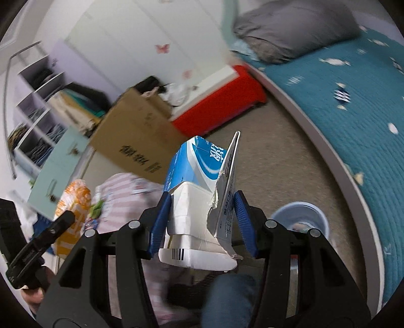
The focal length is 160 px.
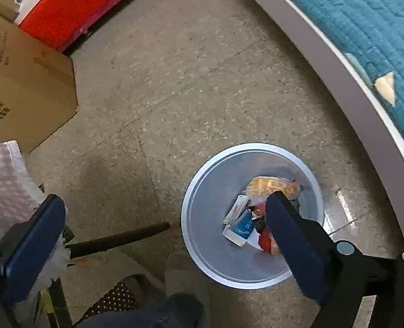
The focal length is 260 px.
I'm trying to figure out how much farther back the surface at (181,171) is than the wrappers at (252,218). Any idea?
approx. 6.2 in
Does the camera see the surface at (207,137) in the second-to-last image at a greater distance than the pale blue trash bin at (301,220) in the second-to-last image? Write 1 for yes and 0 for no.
1
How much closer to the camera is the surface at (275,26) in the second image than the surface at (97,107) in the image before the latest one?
12.9 in
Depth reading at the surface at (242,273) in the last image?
approx. 17.7 in
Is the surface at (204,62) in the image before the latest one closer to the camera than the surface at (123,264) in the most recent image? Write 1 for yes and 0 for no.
0
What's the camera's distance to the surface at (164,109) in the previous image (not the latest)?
approx. 49.4 in
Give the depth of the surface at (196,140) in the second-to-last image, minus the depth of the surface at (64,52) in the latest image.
-39.1 in
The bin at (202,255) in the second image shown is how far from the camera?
approx. 17.7 in
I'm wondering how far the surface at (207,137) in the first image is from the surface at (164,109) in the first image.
approx. 18.9 in
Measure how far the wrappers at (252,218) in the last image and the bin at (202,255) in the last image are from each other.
approx. 8.4 in
